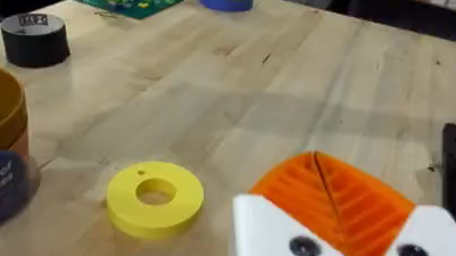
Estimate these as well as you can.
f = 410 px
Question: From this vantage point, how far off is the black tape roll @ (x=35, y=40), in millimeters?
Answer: Around 569 millimeters

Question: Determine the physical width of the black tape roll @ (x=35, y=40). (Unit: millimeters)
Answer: Around 85 millimeters

